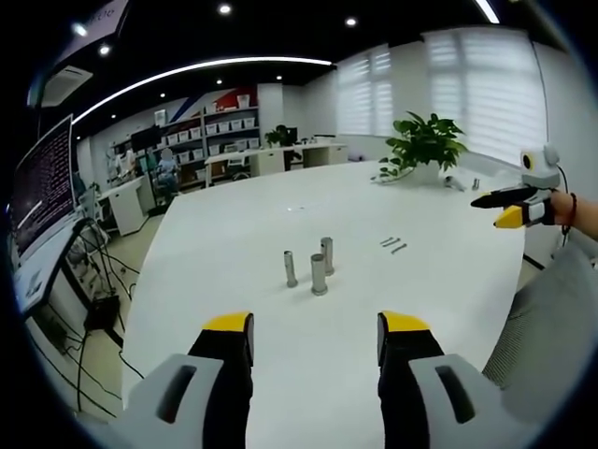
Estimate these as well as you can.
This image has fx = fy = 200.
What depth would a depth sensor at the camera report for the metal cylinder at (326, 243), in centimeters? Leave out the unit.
30.9
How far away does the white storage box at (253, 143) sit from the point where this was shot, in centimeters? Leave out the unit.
485.7
